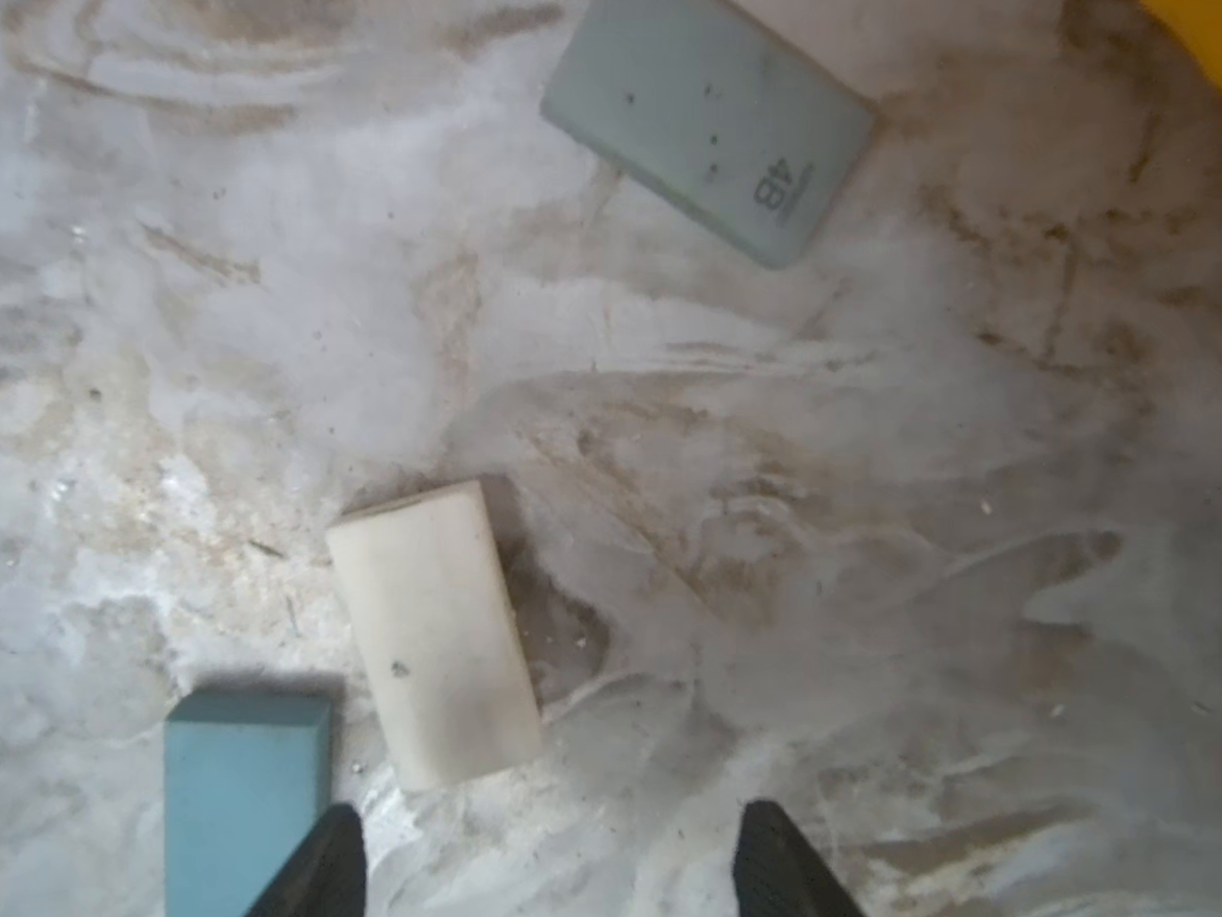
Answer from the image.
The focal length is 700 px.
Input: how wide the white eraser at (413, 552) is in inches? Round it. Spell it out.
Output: one inch
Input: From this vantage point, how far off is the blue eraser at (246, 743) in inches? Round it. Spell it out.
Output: four inches
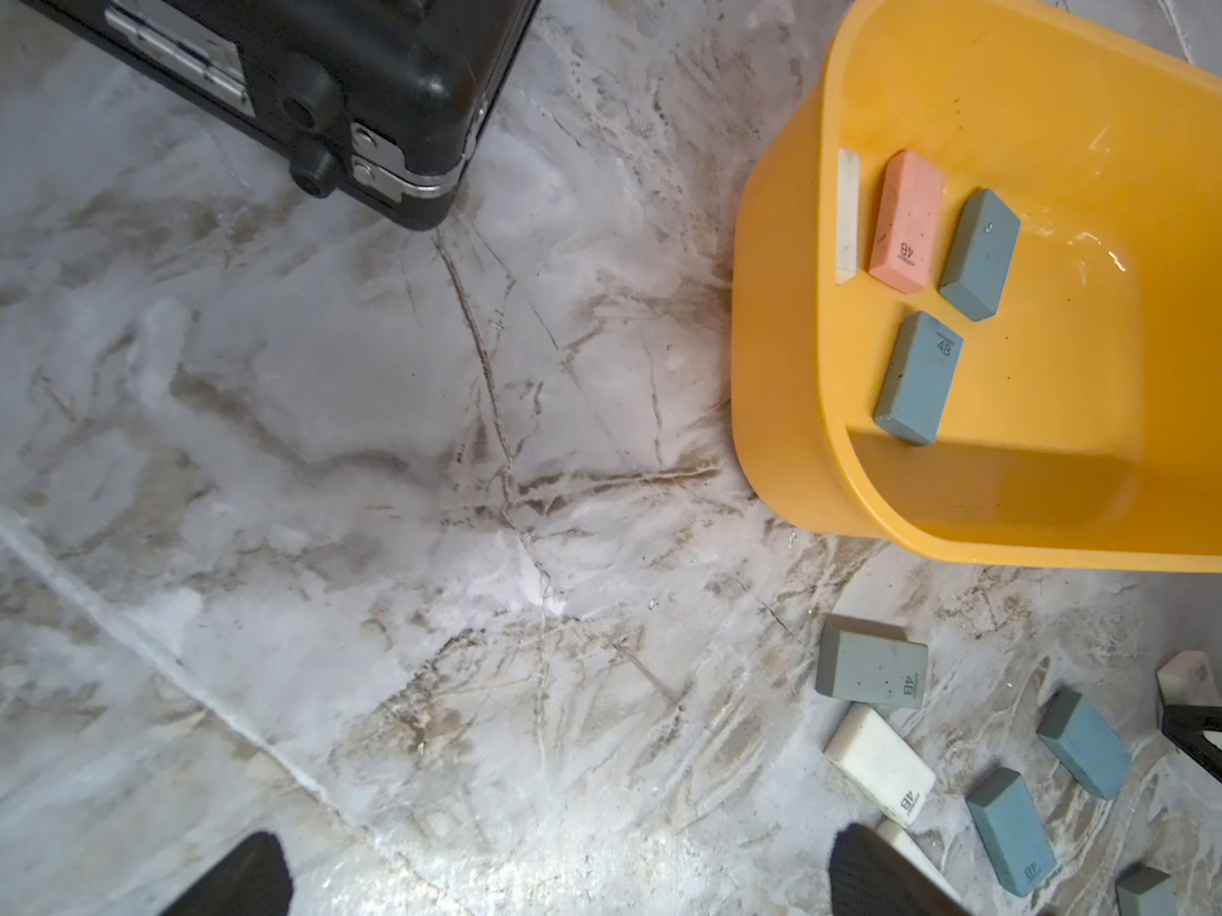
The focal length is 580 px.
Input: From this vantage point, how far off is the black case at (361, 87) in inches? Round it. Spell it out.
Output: five inches
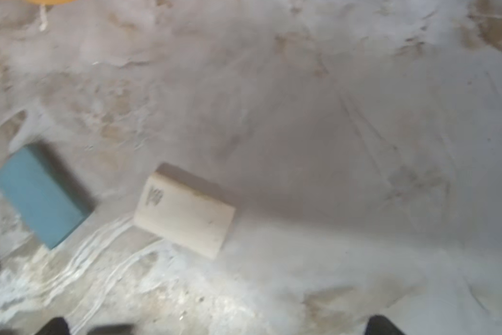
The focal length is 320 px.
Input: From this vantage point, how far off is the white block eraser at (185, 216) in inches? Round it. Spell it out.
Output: six inches
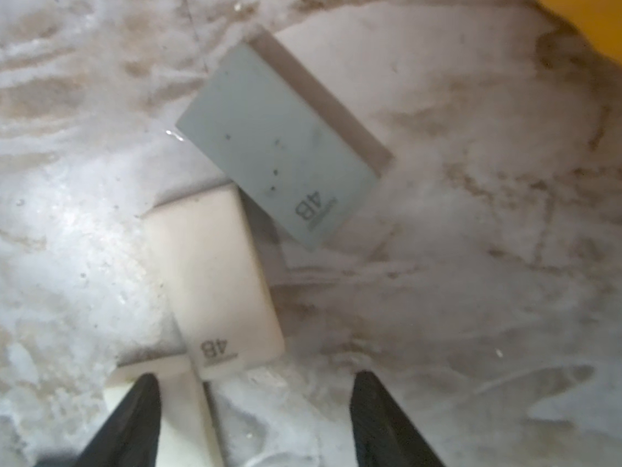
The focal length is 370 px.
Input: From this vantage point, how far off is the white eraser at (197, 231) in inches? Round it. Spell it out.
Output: four inches
